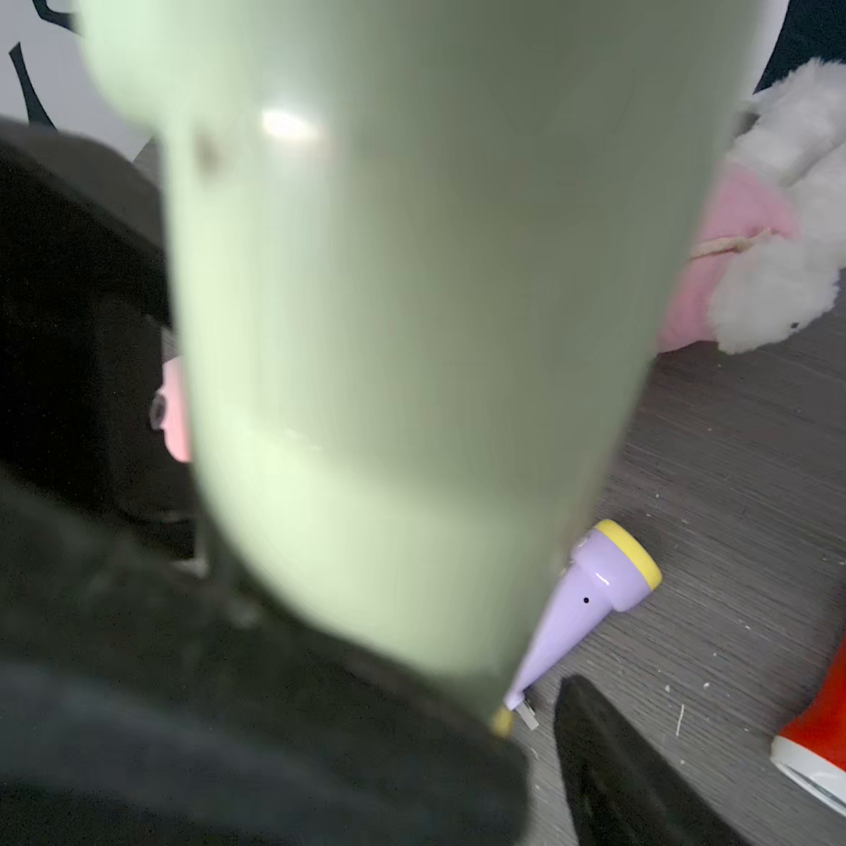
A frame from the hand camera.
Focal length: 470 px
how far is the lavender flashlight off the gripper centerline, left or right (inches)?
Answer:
Approximately 4.9 inches to the right.
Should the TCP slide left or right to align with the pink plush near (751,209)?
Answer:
My answer: right.
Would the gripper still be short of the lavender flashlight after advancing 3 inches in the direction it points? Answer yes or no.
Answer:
yes
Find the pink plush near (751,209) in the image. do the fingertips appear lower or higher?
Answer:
In the image, the fingertips appear lower than the pink plush near (751,209).
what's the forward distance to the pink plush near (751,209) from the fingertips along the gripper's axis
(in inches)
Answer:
The pink plush near (751,209): 8.8 inches.
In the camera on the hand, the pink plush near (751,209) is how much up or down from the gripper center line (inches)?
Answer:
It's 2.8 inches up.
